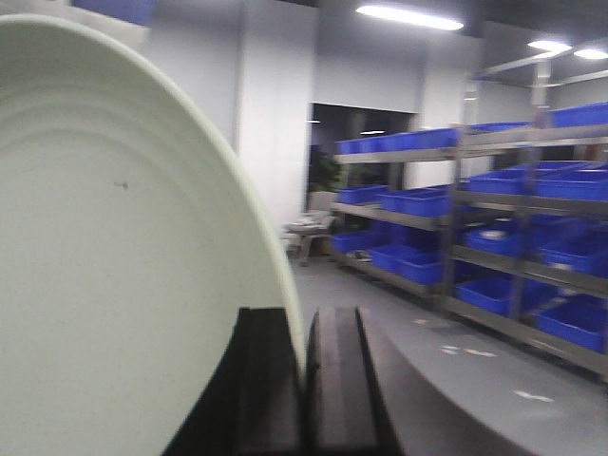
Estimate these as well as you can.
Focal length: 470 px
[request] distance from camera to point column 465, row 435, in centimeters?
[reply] Roughly 6.6 centimeters.
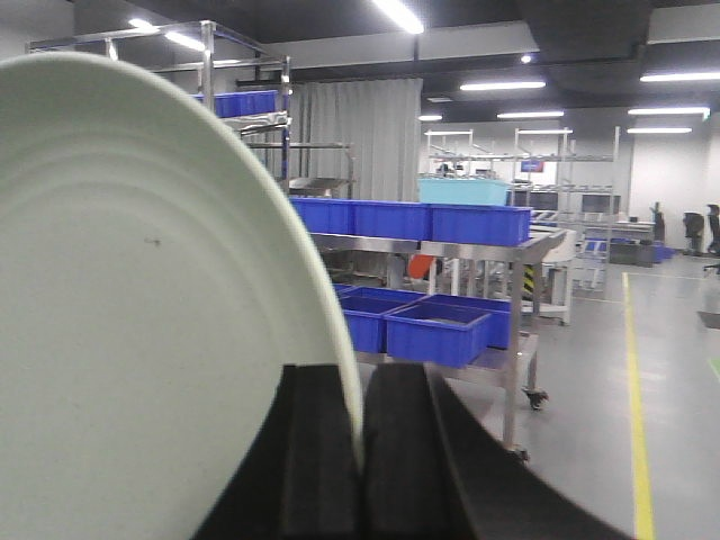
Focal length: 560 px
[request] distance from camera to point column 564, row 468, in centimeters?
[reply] Roughly 241.4 centimeters.
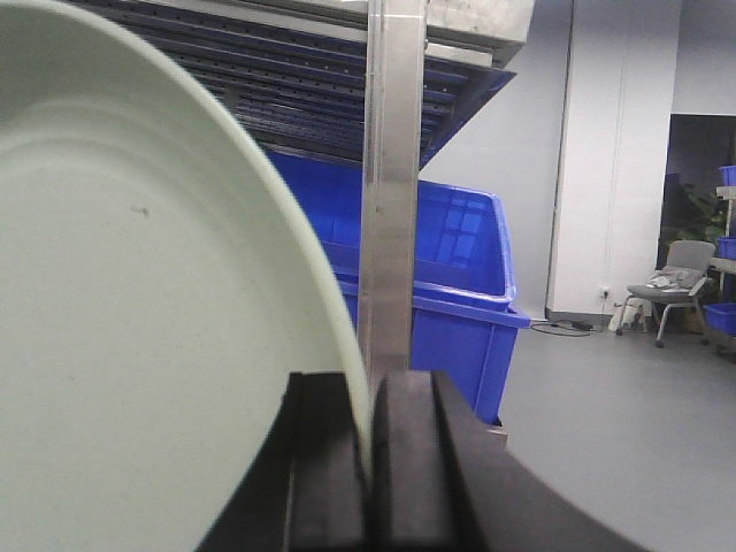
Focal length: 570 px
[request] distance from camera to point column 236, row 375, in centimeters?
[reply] Roughly 14.3 centimeters.
